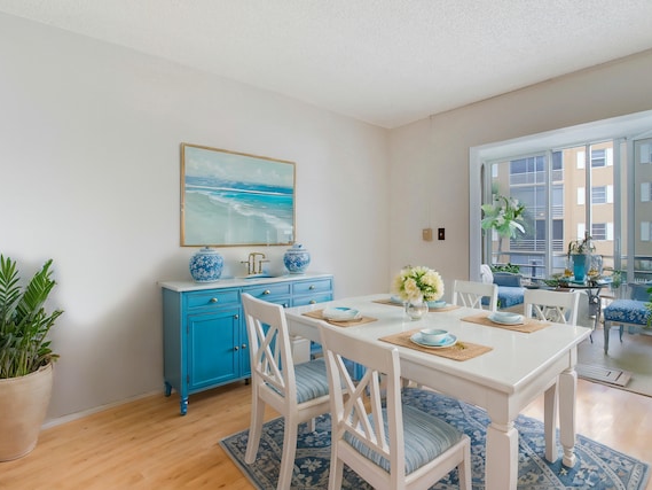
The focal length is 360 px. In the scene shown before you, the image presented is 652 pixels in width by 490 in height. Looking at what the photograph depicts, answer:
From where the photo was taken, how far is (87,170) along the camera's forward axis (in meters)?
2.49

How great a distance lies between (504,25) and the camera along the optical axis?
2266 millimetres

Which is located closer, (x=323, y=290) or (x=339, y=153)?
(x=323, y=290)

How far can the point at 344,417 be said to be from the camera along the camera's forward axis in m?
1.42

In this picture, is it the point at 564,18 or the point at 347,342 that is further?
the point at 564,18

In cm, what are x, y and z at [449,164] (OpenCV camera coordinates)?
(132, -86, 384)

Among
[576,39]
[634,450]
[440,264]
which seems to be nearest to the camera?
[634,450]

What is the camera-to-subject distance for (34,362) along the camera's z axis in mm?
2177

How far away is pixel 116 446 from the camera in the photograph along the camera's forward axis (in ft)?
6.97

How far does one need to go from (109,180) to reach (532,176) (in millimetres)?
5124

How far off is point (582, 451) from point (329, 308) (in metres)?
1.62

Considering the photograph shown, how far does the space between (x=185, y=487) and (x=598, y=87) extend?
12.6 ft

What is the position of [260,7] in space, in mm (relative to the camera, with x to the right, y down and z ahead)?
(-378, -1382, 2128)

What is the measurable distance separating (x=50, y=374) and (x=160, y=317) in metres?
0.77

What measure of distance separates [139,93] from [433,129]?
9.36 ft

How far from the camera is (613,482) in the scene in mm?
1730

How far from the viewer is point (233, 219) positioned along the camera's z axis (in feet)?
10.2

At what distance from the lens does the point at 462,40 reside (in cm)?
244

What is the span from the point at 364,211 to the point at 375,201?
0.22 meters

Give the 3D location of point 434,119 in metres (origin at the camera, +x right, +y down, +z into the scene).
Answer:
(1.20, -1.37, 3.95)

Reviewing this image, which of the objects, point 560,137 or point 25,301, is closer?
point 25,301

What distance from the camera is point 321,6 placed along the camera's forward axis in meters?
2.11

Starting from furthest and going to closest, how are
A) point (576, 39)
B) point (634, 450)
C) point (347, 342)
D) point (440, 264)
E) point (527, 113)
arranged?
point (440, 264) → point (527, 113) → point (576, 39) → point (634, 450) → point (347, 342)
